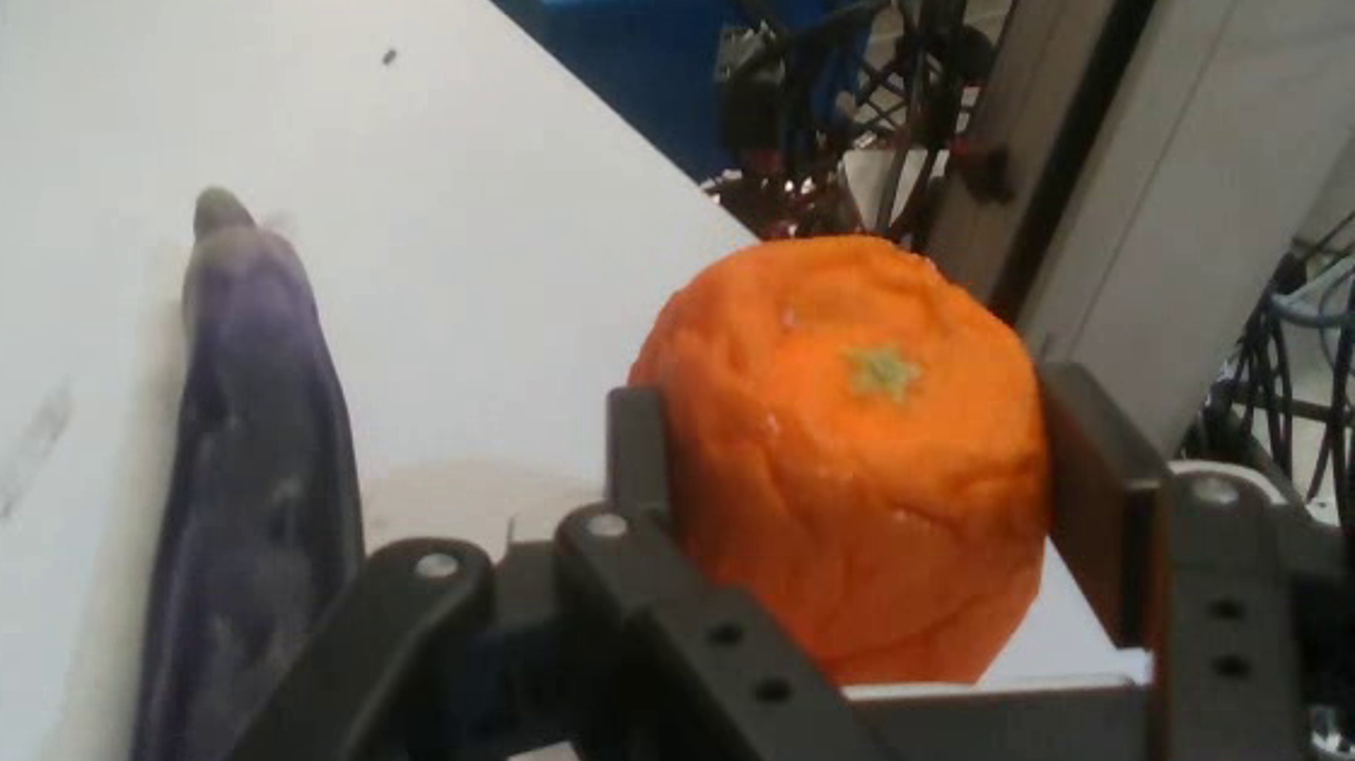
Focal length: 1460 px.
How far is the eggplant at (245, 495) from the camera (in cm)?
24.1
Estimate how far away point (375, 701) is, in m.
0.12
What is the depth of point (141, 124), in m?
0.37
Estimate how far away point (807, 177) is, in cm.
79.5
